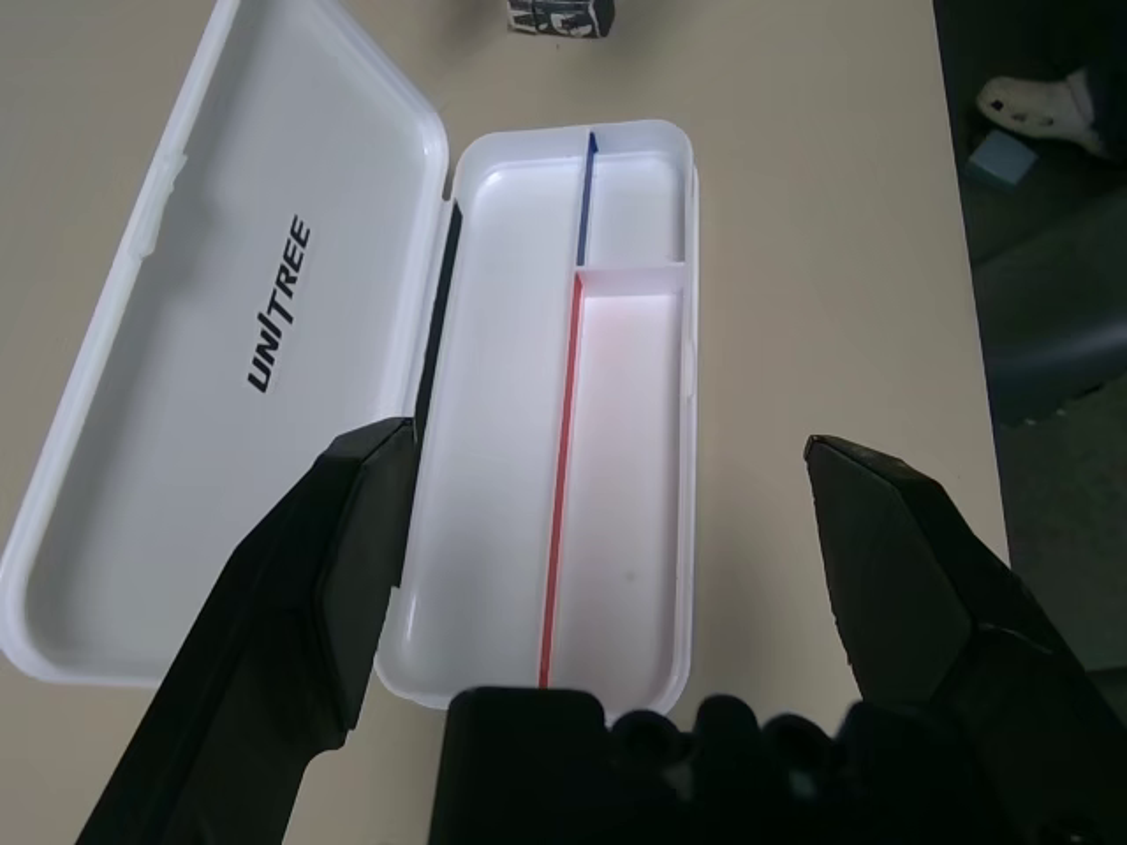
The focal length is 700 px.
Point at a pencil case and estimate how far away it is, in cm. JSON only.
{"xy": [530, 442], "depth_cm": 21.8}
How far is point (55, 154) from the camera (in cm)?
32.9
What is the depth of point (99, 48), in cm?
35.7
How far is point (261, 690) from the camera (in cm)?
7.4
